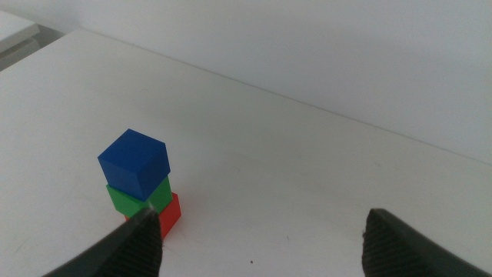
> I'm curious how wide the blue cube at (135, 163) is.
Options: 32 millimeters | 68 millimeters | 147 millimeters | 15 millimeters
68 millimeters
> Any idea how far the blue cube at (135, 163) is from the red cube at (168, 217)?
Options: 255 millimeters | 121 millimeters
121 millimeters
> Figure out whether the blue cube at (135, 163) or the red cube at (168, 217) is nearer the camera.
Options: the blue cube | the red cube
the blue cube
